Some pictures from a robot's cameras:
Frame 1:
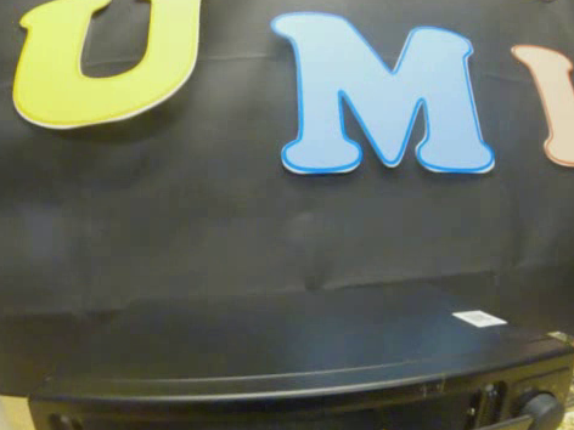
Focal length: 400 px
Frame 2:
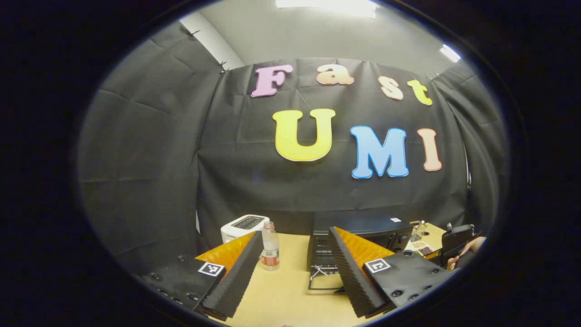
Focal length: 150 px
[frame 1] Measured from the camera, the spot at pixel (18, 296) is 47.6 centimetres away.
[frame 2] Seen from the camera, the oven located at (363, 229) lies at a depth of 37.9 centimetres.
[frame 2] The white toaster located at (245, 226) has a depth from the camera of 48.5 centimetres.
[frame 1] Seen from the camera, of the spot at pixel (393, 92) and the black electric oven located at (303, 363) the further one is the spot at pixel (393, 92).
